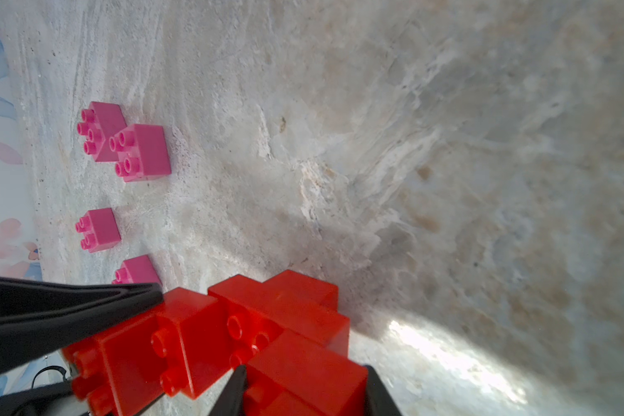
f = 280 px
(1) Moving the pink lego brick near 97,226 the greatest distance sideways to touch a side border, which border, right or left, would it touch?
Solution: Right
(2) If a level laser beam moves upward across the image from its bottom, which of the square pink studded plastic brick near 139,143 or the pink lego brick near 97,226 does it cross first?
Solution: The pink lego brick
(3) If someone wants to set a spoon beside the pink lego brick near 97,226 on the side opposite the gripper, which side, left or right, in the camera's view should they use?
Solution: Left
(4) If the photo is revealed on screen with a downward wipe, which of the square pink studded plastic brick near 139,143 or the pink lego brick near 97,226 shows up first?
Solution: The square pink studded plastic brick
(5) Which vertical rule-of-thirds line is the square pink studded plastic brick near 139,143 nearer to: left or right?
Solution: Left
